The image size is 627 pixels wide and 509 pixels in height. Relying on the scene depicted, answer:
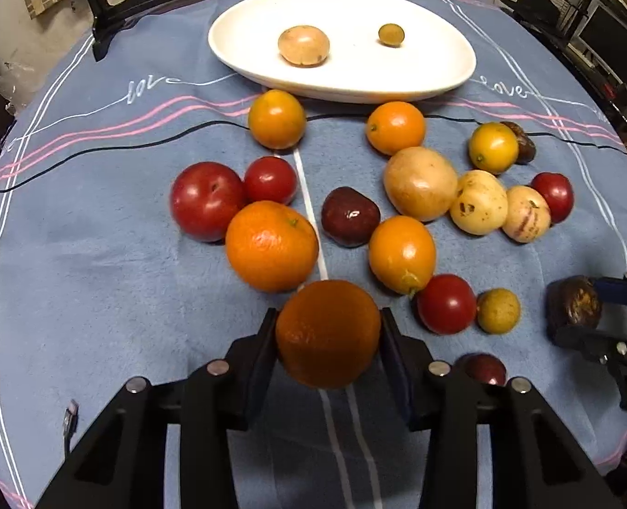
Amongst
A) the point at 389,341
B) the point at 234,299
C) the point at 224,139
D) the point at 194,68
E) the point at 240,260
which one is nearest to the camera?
the point at 389,341

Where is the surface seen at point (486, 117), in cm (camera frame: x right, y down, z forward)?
(15.4, -12.1, 19.6)

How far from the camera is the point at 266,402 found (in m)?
0.123

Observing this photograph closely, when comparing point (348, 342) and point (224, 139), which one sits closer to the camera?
point (348, 342)

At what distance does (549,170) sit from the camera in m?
0.182

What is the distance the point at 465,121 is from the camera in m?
0.193

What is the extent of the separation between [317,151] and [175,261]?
11.3 cm

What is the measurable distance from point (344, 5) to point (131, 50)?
275 millimetres

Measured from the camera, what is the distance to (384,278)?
130 mm

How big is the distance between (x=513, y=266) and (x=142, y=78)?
0.358 meters

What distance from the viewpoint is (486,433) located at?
11.3cm

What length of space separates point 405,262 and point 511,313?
2.70 inches

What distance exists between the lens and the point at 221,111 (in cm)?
18.8

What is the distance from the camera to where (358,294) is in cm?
10.7

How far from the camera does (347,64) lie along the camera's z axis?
20.5 centimetres

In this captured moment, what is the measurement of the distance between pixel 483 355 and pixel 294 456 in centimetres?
10.7

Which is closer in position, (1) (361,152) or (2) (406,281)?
(2) (406,281)

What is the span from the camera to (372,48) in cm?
21.8

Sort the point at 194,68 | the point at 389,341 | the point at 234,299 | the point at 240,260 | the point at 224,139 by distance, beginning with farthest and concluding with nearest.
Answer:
1. the point at 194,68
2. the point at 224,139
3. the point at 234,299
4. the point at 240,260
5. the point at 389,341

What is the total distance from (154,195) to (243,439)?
0.502 ft

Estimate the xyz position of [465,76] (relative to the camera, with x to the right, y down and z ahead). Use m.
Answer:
(0.119, -0.141, 0.168)

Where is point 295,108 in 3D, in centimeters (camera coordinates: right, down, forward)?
(-1.2, -8.9, 15.7)

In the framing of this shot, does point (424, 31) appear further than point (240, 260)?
Yes
